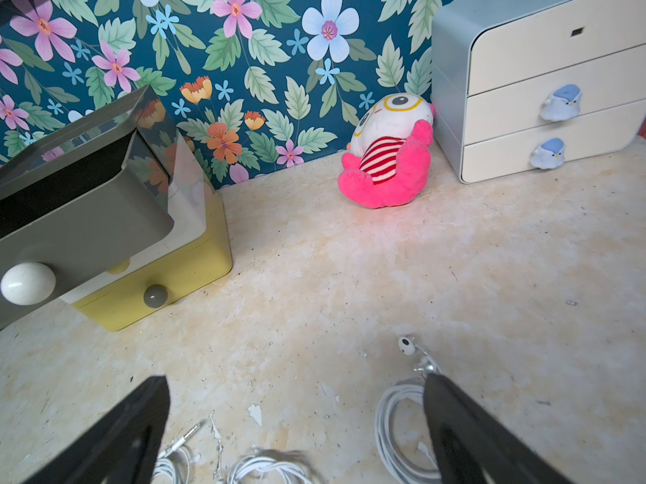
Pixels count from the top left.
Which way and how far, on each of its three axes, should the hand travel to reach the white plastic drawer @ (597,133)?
Right by 13.3 inches, then up by 1.9 inches, then forward by 10.0 inches
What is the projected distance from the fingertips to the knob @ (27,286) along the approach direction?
3.6 inches
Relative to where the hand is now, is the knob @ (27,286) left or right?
Left
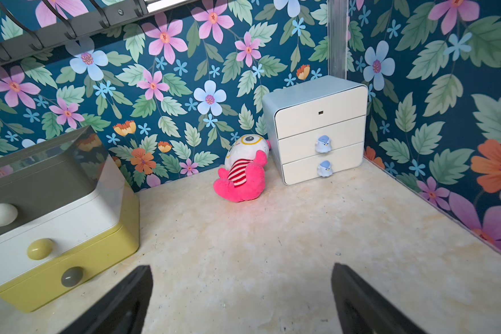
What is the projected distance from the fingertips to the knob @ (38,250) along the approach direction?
5.4 inches
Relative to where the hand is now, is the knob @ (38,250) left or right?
Left
